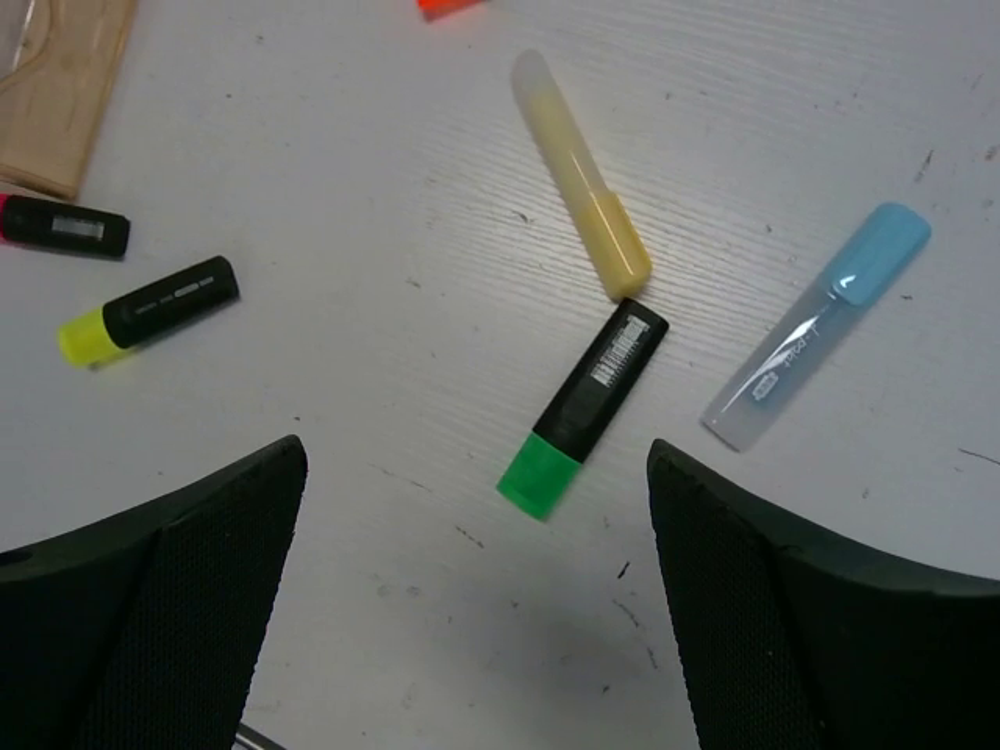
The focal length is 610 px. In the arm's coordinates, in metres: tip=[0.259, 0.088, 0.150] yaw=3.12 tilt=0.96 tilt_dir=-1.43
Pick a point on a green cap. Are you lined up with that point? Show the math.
Green cap: pixel (539, 472)
Going straight down, the gripper lands at: (551, 437)
Error right in the picture ≈ -0.006 m
Error up in the picture ≈ -0.015 m
Picture right, in the arm's axes = (cos(yaw), sin(yaw)) = (cos(3.12), sin(3.12)) = (-1.000, 0.022)
Picture up, in the arm's axes = (-sin(yaw), cos(yaw)) = (-0.022, -1.000)
Move = error right * picture right + error up * picture up = -0.006 * (-1.000, 0.022) + (-0.015) * (-0.022, -1.000) = (0.006, 0.015) m
Target = tip + move = (0.259, 0.088) + (0.006, 0.015) = (0.265, 0.103) m
Distance to move = sqrt(0.006^2 + 0.015^2) = 0.016 m
Lined up (within 0.02 m)? 0.016 < 0.02, so yes
